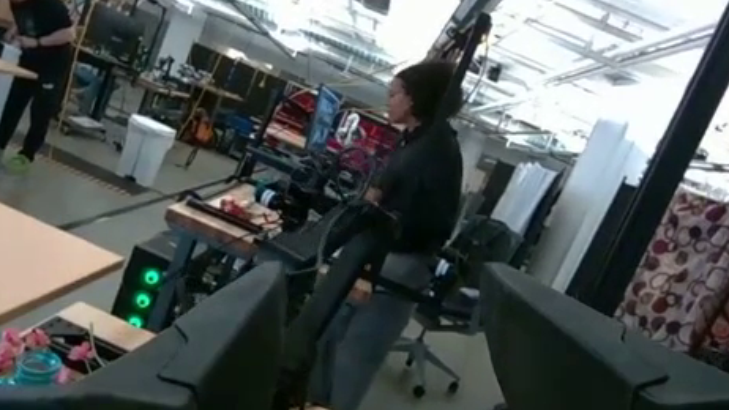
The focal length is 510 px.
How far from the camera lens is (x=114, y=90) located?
544.1cm

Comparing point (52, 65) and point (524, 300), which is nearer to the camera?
point (524, 300)

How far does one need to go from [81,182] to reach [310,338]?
427.3cm

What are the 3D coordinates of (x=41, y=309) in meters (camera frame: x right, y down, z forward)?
(-0.592, 0.192, 0.907)

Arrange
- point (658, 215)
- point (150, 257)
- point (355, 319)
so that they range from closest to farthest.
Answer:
point (658, 215)
point (355, 319)
point (150, 257)

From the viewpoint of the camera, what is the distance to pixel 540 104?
5313 millimetres

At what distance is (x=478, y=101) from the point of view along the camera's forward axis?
540.7 cm

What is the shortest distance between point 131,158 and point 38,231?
398.0cm

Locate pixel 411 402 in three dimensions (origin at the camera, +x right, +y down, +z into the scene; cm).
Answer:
(26.7, 114.9, 299.0)

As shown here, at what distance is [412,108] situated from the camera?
184.3 centimetres

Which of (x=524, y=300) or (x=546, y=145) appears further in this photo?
(x=546, y=145)

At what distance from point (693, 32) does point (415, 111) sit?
3033mm

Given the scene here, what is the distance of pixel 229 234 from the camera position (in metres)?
1.751

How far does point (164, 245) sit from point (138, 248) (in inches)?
4.61

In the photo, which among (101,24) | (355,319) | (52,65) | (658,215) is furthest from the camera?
(101,24)

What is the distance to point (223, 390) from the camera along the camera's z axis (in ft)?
0.206

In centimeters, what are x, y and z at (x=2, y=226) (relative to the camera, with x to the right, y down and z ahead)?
(-80.1, 4.7, 108.8)

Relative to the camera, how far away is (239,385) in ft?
0.228

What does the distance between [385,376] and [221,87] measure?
3785 mm

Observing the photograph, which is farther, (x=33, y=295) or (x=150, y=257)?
(x=150, y=257)

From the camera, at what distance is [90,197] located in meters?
4.034

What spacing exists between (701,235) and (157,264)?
2941 mm

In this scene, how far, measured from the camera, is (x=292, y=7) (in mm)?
5392
